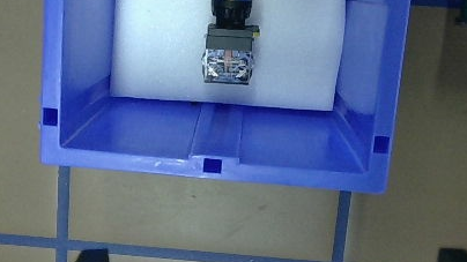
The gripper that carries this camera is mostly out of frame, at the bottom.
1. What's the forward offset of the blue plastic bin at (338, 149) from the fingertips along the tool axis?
I'd say 183 millimetres.
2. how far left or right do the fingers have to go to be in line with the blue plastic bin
Roughly 51 millimetres to the right.
